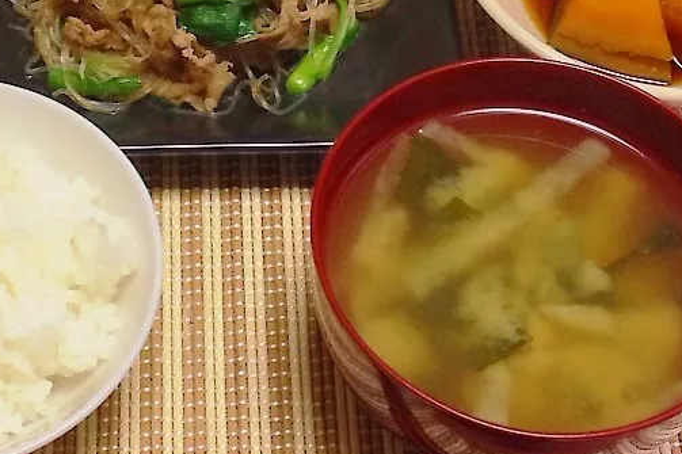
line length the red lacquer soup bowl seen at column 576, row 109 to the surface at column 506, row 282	5.6 cm.
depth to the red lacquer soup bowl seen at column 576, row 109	45.8 cm.
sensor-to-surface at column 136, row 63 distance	52.8 cm.
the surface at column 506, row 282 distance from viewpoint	44.2 cm.
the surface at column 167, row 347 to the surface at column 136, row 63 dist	10.3 cm.
